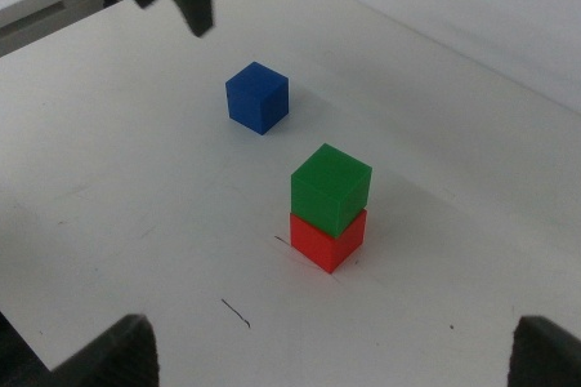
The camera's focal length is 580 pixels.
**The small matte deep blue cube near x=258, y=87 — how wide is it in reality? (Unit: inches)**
Looks like 3.1 inches.

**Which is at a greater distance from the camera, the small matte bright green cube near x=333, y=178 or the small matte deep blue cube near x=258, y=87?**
The small matte deep blue cube, I'd say.

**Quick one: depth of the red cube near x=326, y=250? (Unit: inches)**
20.8 inches.

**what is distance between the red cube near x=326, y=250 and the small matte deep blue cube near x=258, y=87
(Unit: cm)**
I get 21.3 centimeters.

